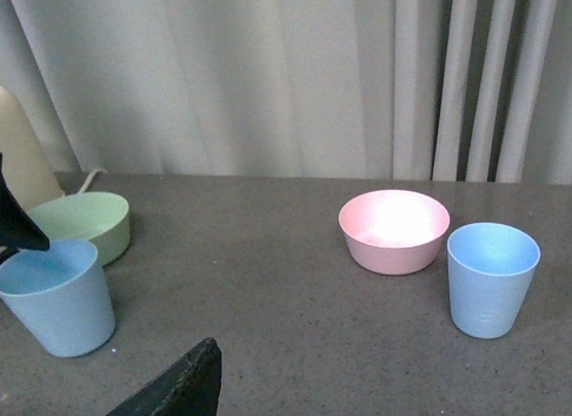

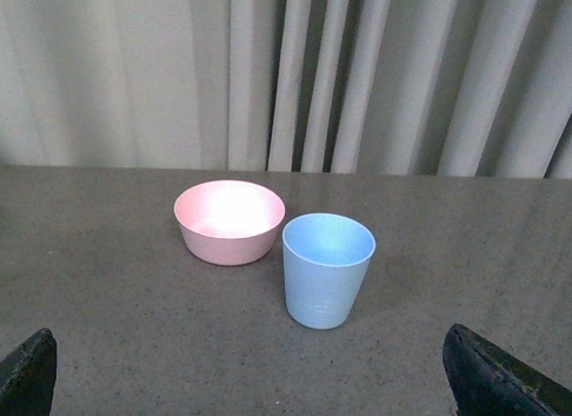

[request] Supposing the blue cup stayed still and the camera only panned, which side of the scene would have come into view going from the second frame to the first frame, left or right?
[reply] left
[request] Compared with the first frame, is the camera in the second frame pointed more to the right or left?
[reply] right
